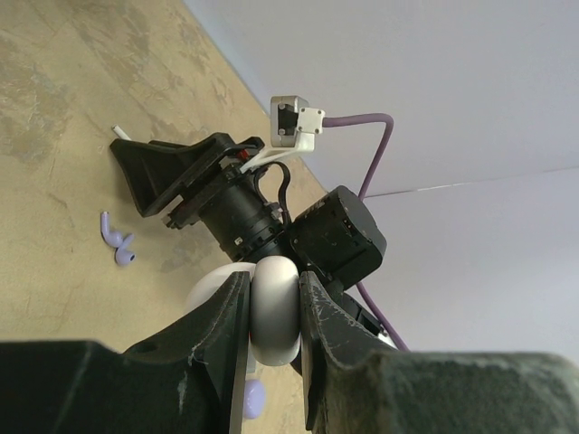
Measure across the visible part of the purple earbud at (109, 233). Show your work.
Real span: about 3.0 cm
Edges: (100, 217), (118, 247)
Apparent span = sqrt((118 - 100)^2 + (247 - 217)^2) = 35 px
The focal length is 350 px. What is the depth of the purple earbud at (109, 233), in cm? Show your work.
Distance = focal length * real span / apparent span = 350 * 3.0 / 35 = 30.0 cm
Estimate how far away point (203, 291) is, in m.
0.156
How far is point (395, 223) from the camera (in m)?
0.929
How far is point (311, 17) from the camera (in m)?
0.500
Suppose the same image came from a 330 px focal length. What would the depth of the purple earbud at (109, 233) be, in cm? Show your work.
Distance = focal length * real span / apparent span = 330 * 3.0 / 35 = 28.3 cm
